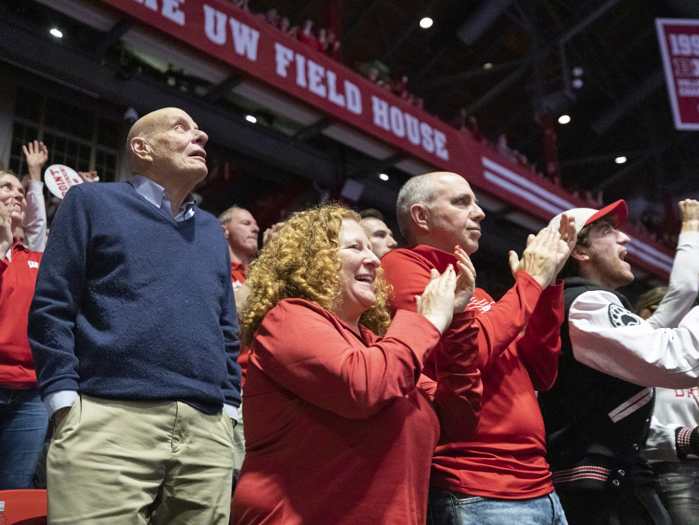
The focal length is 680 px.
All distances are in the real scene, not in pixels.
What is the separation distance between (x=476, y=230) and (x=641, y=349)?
1.84ft

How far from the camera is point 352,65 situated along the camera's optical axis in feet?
35.8

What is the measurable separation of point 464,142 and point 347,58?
13.4 ft

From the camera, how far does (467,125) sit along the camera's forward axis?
12.8 metres

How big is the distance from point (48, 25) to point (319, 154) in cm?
272

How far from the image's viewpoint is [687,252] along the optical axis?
2.50 metres

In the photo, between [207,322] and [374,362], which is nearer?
[374,362]

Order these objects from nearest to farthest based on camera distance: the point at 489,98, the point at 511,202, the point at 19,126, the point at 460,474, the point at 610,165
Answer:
the point at 460,474 < the point at 19,126 < the point at 511,202 < the point at 489,98 < the point at 610,165

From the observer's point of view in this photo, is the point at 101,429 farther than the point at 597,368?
No

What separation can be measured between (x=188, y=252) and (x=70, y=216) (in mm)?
289

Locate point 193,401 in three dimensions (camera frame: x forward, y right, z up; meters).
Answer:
(1.58, -0.37, -0.32)

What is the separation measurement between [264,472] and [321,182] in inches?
219

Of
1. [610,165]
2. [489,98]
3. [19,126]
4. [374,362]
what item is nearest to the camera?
[374,362]

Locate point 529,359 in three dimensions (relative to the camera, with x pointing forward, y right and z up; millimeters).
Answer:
(1796, 476, -257)

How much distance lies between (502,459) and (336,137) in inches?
194

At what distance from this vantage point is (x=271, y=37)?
17.2ft

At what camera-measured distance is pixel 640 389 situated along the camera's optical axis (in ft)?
6.36

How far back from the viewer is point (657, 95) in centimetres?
1388

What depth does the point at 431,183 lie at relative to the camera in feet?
6.90

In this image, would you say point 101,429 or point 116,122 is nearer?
point 101,429

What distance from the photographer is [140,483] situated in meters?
1.44

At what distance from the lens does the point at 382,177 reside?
24.0ft

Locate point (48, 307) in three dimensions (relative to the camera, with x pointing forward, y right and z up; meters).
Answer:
(1.49, -0.67, -0.10)
